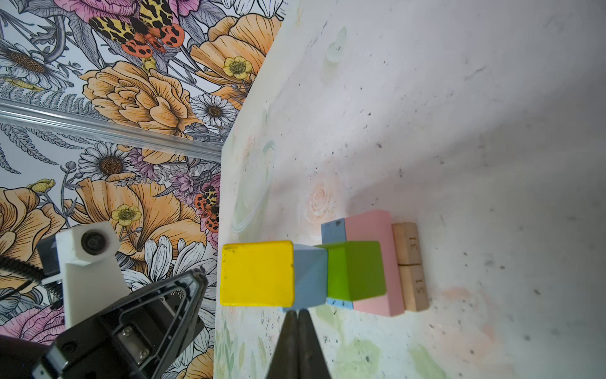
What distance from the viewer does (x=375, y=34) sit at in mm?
187

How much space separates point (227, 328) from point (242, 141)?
1.384 ft

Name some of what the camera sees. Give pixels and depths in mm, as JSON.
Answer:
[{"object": "green brick", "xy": [356, 271], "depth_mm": 115}]

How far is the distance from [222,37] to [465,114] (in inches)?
17.60

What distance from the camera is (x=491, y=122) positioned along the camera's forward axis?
0.113 m

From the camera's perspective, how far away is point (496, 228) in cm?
10.7

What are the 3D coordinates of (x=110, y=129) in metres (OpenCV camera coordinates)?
(-0.542, -0.193, 0.617)

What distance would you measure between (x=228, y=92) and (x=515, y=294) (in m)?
0.598

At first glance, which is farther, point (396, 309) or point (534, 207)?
point (396, 309)

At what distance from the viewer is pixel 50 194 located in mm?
538

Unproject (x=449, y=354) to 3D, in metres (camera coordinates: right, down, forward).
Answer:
(0.086, 0.081, 0.120)

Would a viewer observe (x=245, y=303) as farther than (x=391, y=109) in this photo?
No

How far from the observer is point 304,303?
11.3 cm

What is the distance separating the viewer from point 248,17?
37.6cm

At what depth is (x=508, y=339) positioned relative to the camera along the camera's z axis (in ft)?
0.328

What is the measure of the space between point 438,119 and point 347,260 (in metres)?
0.103

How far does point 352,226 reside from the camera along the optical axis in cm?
15.2
